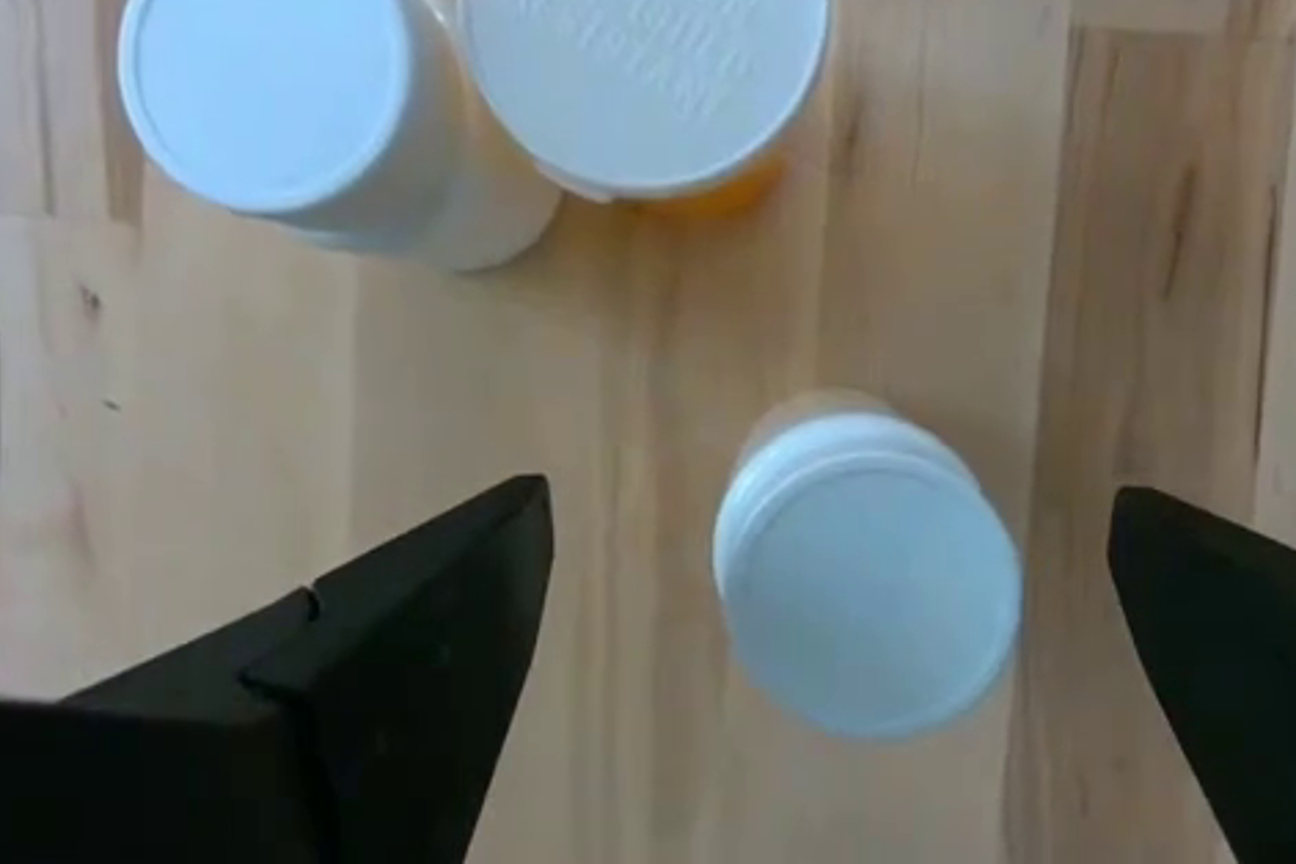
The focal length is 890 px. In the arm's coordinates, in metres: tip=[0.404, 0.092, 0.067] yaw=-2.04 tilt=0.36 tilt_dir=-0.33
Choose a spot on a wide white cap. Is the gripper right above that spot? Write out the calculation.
Wide white cap: at (865, 551)
Where the gripper would land: (847, 531)
Offset right in the image ≈ 0.002 m
Offset up in the image ≈ -0.002 m
Image right, in the arm's axes = (cos(yaw), sin(yaw)) = (cos(-2.04), sin(-2.04)) = (-0.452, -0.892)
Image up, in the arm's axes = (-sin(yaw), cos(yaw)) = (0.892, -0.452)
Move = offset right * image right + offset up * image up = 0.002 * (-0.452, -0.892) + (-0.002) * (0.892, -0.452) = (-0.003, -0.001) m
New position = tip + move = (0.404, 0.092) + (-0.003, -0.001) = (0.401, 0.091) m
Distance to move = sqrt((-0.003)^2 + (-0.001)^2) = 0.003 m
Lined up (within 0.02 m)? 0.003 < 0.02, so yes
